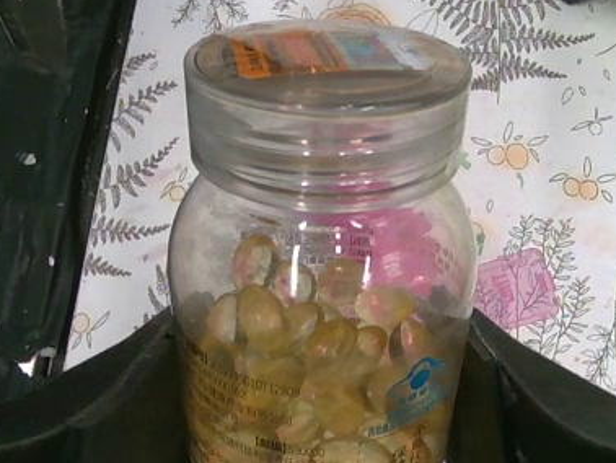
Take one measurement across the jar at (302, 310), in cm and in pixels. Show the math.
Actual size ≈ 5.1 cm
Endpoints: (175, 310), (470, 310)
Apparent size = 470 − 175 = 295 px
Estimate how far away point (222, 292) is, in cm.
10.1
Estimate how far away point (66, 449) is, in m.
0.067
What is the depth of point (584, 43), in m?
0.318
